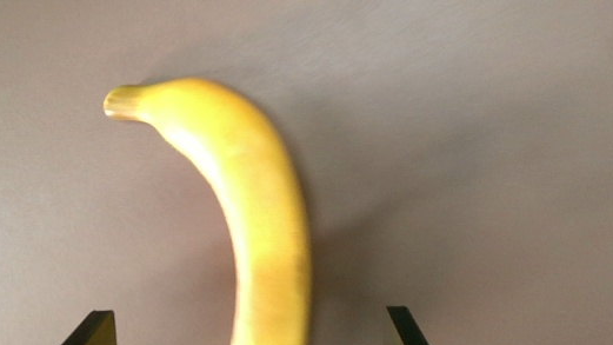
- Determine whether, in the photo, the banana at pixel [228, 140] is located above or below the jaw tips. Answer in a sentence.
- The banana at pixel [228, 140] appears above the jaw tips in the photo.
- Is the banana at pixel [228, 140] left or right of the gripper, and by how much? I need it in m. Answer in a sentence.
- Centering the tool tip on the banana at pixel [228, 140] calls for a sideways translation of 0.013 m left.
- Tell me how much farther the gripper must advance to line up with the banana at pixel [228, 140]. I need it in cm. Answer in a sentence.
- Only counting the approach direction, the banana at pixel [228, 140] is forward of the fingertip plane by 4.5 cm.
